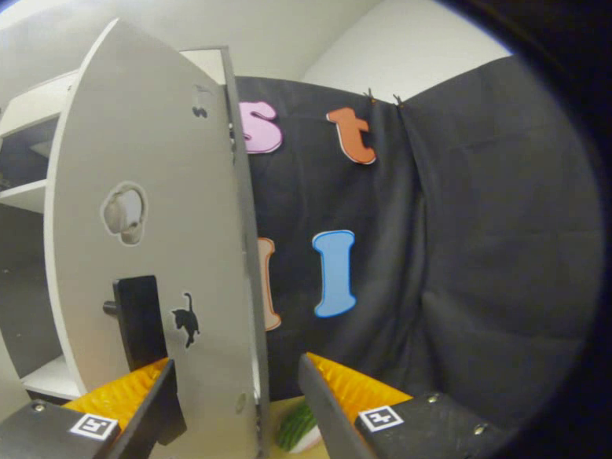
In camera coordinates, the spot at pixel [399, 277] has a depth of 888mm.
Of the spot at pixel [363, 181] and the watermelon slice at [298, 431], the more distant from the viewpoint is the spot at pixel [363, 181].
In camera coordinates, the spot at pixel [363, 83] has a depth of 1382mm.
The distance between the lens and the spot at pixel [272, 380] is 689mm.
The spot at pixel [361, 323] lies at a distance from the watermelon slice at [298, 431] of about 465mm.
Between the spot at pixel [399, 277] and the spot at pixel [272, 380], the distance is 605mm.
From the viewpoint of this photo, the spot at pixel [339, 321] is 789mm away.
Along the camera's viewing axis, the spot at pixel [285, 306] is 726mm out.
